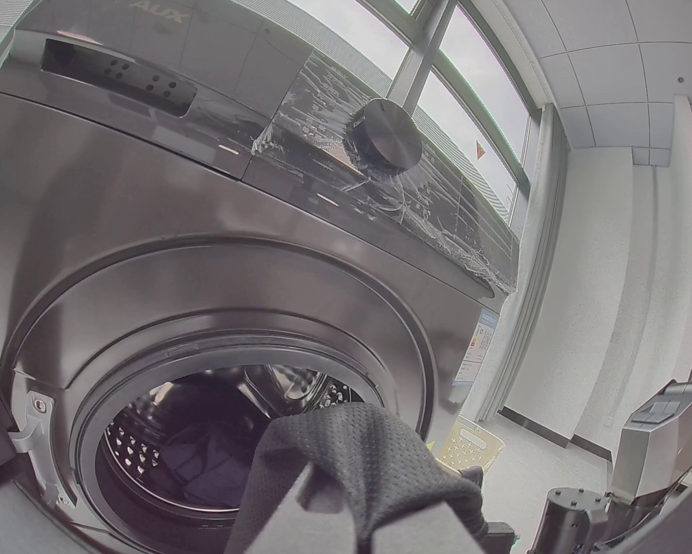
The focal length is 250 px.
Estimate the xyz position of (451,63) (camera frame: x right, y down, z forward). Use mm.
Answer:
(588, -1226, 1110)

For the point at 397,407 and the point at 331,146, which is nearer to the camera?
the point at 331,146

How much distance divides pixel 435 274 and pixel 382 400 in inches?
5.42

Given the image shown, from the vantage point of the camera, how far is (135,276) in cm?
12.4

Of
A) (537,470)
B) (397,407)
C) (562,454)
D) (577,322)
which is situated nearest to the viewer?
(397,407)

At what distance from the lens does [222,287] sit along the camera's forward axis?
15.3 centimetres

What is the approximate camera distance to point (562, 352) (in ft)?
5.38

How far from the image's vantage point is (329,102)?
0.503 ft

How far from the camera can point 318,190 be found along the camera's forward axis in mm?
162

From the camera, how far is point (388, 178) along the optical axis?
7.13 inches

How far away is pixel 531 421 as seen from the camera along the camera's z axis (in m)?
1.64

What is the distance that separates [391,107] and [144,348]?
9.49 inches

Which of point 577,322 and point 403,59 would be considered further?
point 577,322

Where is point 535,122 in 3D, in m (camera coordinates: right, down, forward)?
(1.774, -1.486, 1.791)

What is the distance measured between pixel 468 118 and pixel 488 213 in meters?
1.51

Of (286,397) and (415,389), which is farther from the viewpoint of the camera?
(286,397)

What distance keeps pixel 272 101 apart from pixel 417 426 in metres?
0.36

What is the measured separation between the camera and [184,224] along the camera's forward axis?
0.424ft

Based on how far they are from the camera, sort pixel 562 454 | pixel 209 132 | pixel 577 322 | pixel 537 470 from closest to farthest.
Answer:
pixel 209 132 < pixel 537 470 < pixel 562 454 < pixel 577 322

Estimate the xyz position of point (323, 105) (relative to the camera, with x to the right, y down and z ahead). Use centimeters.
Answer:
(-1.6, -11.6, 15.0)

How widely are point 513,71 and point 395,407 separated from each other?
104.15 inches

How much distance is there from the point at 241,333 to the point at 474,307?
10.11 inches

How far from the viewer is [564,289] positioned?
1.76m
